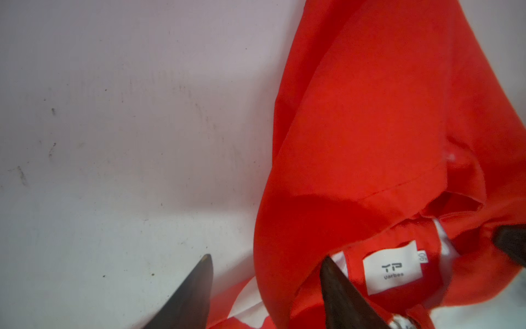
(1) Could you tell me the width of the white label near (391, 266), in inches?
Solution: 1.1 in
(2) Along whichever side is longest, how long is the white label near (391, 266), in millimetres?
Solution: 41 mm
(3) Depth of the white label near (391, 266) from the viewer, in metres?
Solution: 0.139 m
